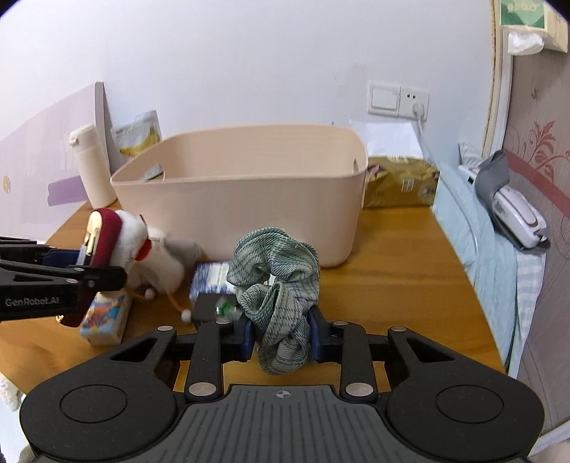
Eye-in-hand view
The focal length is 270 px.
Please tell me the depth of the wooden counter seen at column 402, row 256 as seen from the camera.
308 millimetres
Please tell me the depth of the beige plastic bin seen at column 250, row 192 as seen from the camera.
227 millimetres
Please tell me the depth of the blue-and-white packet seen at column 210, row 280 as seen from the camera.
263 millimetres
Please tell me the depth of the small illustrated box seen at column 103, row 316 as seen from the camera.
225 millimetres
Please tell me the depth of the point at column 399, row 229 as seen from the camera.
350 millimetres
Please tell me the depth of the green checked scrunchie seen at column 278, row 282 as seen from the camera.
123 millimetres
